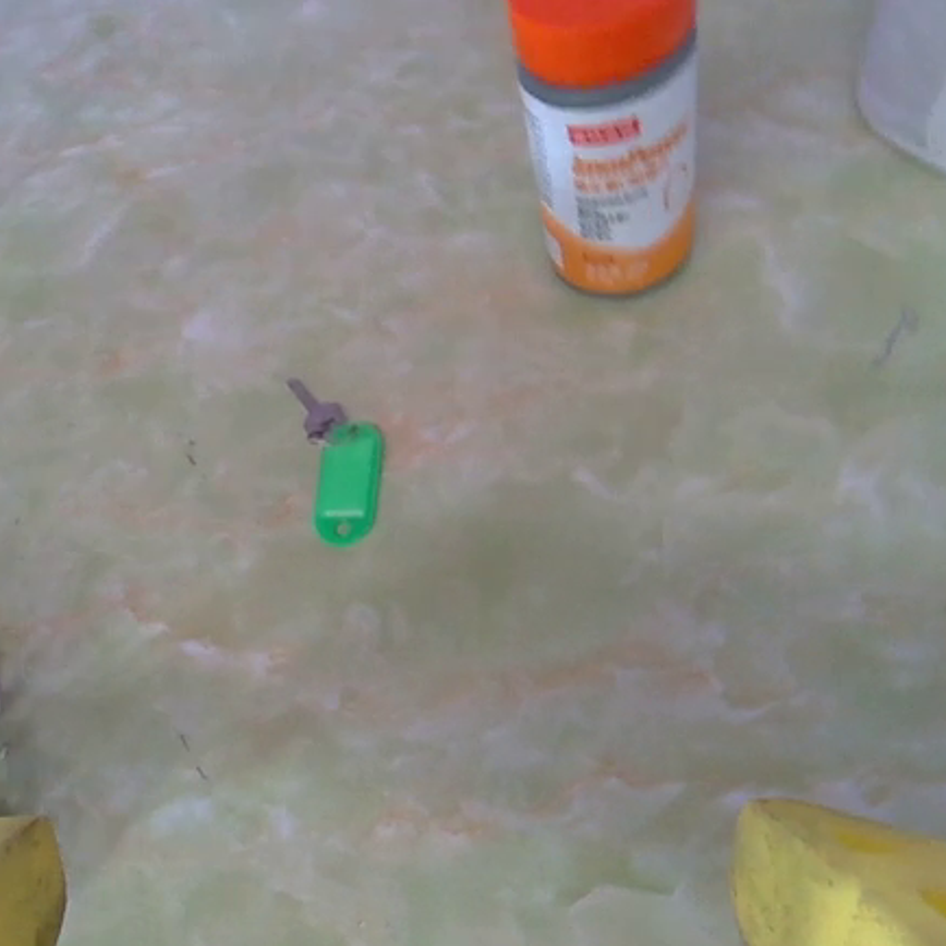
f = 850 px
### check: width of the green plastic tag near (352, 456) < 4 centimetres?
yes

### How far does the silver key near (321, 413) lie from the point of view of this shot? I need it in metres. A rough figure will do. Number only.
0.33

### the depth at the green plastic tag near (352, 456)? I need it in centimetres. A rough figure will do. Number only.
31

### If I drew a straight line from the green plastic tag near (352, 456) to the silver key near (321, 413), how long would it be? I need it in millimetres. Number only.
28

